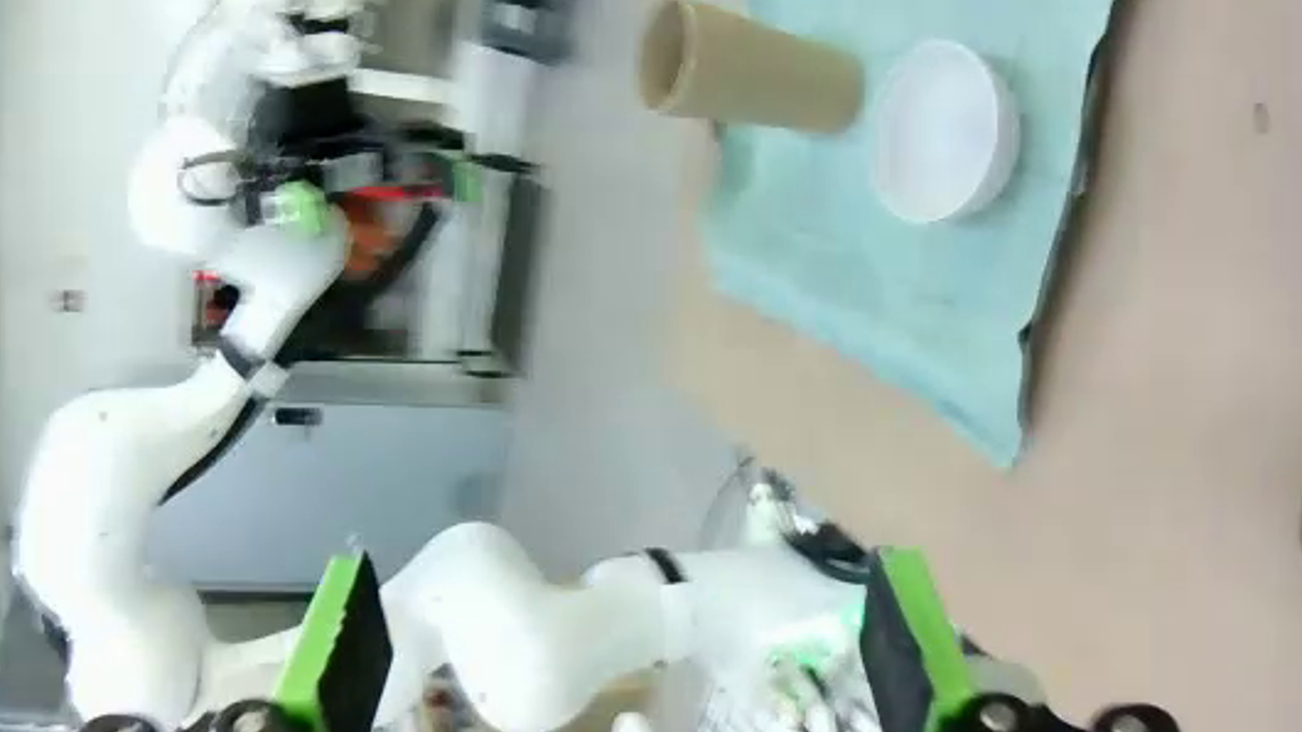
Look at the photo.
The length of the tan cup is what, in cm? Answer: 16.7 cm
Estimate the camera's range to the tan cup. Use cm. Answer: 58.7 cm
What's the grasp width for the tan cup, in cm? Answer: 7.2 cm
